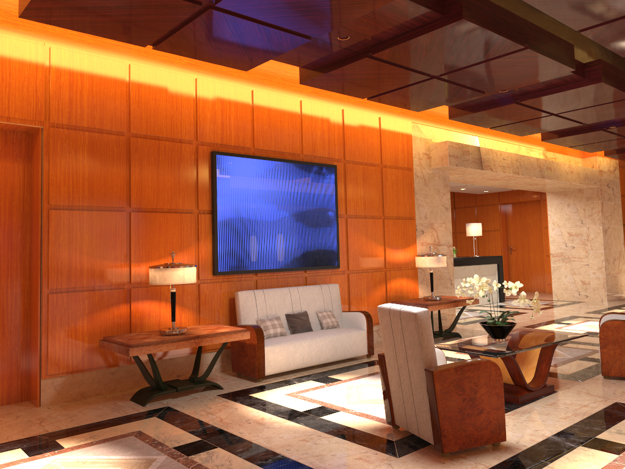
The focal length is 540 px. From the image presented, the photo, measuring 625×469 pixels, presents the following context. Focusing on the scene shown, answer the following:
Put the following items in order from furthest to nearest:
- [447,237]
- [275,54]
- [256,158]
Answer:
1. [447,237]
2. [256,158]
3. [275,54]

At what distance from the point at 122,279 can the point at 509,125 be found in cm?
626

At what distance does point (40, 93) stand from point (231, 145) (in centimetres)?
216

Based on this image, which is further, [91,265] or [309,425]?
[91,265]

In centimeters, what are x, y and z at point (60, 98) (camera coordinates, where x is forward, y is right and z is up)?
(531, -248, 112)

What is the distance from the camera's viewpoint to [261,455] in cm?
366

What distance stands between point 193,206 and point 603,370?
4.66 m

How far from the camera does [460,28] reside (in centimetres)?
474

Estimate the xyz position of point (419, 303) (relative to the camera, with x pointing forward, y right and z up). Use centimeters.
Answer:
(764, 150, -128)

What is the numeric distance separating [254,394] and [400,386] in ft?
6.10

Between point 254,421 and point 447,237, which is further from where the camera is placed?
point 447,237

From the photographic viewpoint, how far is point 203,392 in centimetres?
538

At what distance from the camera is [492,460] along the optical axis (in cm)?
346

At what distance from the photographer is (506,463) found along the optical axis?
3.40 metres

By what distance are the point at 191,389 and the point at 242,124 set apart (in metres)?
3.18

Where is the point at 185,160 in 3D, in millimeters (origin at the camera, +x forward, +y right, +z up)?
(6161, -1443, 591)

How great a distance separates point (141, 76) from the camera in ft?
19.3

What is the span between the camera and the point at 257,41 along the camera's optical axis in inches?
193

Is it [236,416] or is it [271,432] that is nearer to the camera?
[271,432]

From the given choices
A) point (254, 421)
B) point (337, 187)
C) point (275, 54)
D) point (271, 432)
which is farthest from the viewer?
point (337, 187)

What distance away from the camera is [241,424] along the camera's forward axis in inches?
171

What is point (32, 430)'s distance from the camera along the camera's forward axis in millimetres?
4354

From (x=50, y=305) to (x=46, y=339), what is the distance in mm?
320
